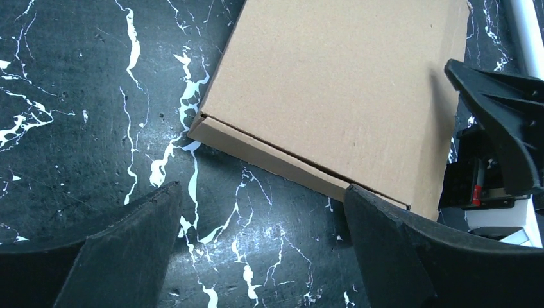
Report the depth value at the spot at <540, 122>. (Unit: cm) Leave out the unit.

21.9

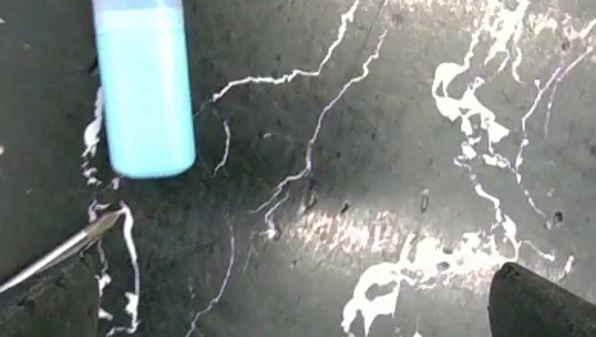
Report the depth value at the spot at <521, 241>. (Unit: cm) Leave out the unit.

22.0

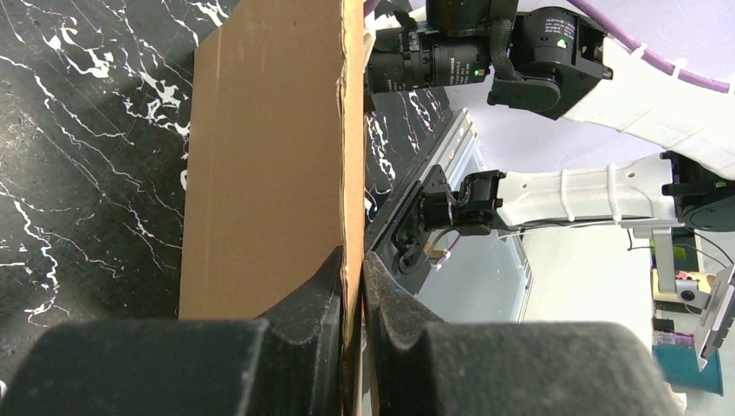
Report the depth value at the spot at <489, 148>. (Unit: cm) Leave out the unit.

84.6

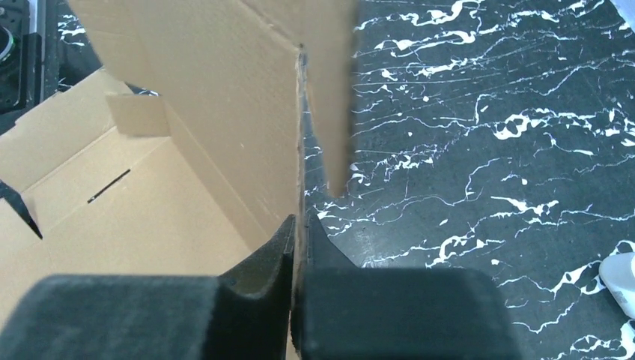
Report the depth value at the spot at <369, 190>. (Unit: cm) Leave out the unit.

34.6

